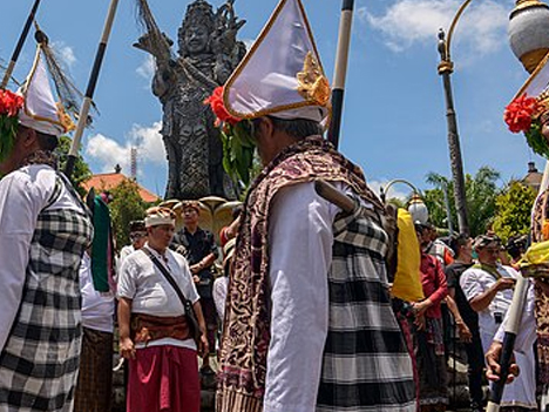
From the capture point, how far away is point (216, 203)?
1132 cm

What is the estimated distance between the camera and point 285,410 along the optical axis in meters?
2.18

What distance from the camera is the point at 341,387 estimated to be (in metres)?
2.37

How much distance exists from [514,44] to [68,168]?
9.36ft

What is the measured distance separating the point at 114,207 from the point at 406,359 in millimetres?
44324

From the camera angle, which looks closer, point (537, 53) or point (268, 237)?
point (268, 237)

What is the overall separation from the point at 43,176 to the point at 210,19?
1752 cm

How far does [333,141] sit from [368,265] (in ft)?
2.77

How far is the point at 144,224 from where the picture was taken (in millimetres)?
6859

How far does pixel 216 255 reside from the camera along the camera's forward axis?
1040 centimetres

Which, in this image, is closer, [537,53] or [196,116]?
[537,53]

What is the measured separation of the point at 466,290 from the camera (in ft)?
27.7

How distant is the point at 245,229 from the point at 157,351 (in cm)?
408

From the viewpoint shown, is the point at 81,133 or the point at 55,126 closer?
the point at 55,126

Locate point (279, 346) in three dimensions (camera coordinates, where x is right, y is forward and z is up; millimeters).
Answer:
(8, 2229, -425)

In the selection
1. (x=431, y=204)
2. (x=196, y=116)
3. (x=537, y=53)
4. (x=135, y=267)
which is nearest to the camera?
(x=537, y=53)

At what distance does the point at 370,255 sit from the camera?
249cm

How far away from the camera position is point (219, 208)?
11.2m

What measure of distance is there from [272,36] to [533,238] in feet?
5.48

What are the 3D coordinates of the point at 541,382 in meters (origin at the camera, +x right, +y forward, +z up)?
(1.12, 3.34, -0.74)

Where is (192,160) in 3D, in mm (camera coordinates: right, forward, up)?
(-2116, 18160, 1181)

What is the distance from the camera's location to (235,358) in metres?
2.45

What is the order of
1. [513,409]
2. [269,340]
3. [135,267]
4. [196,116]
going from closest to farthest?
[269,340]
[135,267]
[513,409]
[196,116]
